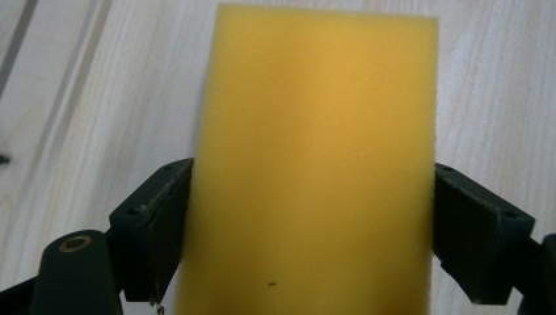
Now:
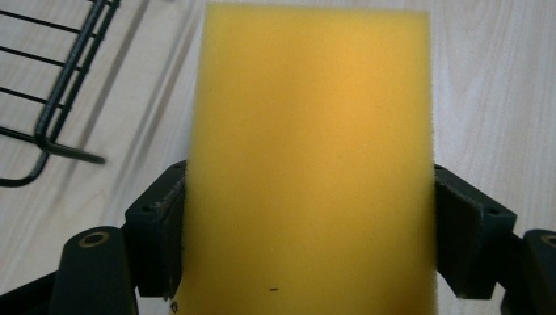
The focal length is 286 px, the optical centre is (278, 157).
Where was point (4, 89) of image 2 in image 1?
out of view
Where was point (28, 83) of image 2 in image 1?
out of view
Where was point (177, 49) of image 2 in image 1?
[94, 14]
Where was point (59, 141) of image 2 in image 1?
out of view
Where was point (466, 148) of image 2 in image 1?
[453, 125]
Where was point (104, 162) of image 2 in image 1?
[7, 161]
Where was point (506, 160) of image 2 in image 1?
[503, 138]
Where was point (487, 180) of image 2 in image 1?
[479, 164]
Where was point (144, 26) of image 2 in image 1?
out of view
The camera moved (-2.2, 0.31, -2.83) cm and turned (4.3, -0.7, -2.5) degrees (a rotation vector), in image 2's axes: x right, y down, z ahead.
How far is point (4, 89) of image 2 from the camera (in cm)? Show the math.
Match in image 1: out of view, so can't triangulate
Estimated depth ~ 16.4 cm
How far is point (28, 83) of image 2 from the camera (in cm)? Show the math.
Match in image 1: out of view, so can't triangulate
Estimated depth ~ 16.4 cm
